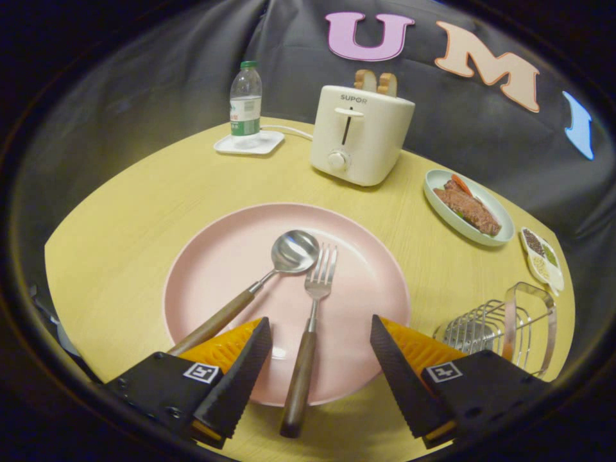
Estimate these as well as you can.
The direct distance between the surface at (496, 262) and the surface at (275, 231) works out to 0.327 meters.
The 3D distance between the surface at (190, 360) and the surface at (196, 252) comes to 0.130 meters.
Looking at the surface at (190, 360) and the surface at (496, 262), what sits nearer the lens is the surface at (190, 360).
